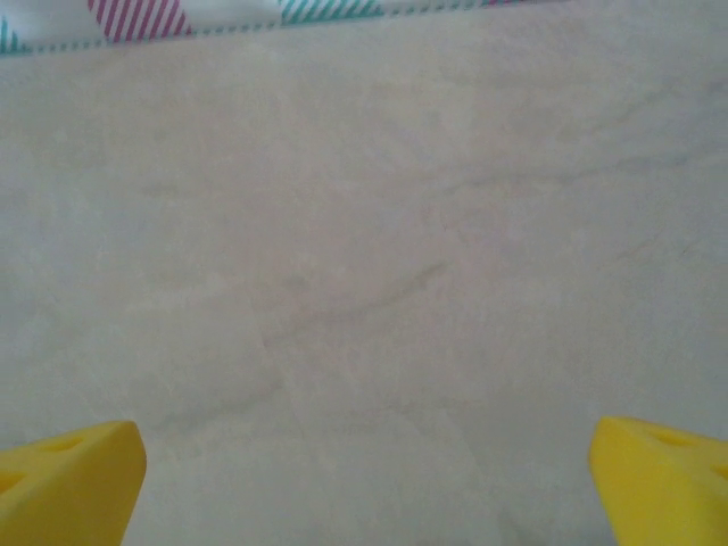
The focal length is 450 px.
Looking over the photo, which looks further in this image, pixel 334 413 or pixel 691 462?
pixel 334 413

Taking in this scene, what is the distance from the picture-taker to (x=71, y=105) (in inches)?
13.74

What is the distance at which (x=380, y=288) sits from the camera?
217 millimetres

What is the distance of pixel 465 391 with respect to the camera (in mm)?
184

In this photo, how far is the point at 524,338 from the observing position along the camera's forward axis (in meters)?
0.193

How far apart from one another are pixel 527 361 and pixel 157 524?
0.161 metres

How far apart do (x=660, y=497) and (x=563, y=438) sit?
10.4cm

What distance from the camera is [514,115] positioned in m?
0.274

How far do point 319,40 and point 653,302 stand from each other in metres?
0.301

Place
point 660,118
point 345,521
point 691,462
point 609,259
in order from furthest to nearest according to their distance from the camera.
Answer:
1. point 660,118
2. point 609,259
3. point 345,521
4. point 691,462

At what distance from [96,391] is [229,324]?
6.8 cm

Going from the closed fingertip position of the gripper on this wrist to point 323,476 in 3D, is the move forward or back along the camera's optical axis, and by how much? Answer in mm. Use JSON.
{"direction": "forward", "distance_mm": 80}

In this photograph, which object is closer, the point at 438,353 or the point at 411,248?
the point at 438,353

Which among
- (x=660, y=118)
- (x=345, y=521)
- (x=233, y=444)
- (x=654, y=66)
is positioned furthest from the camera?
(x=654, y=66)

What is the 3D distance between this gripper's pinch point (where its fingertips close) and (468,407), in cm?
9.9

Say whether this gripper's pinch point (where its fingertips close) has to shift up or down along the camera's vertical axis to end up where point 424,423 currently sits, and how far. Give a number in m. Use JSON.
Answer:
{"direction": "down", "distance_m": 0.025}

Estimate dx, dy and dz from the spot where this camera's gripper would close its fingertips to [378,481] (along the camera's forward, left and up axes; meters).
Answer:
(0.077, -0.006, -0.044)

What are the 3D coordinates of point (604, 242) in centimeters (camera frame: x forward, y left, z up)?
(21.5, -11.9, 1.5)

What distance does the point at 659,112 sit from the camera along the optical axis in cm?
25.8

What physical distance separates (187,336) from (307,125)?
0.158 metres

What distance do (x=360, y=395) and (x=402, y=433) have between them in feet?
0.078

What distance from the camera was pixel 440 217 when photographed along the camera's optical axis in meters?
0.237

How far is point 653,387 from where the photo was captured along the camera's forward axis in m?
0.175

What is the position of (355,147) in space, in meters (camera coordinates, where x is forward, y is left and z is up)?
(0.276, 0.002, 0.079)

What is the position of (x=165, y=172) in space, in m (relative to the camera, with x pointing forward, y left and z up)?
(0.288, 0.125, 0.066)

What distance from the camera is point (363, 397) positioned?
189 mm

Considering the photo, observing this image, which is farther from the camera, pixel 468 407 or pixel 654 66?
pixel 654 66
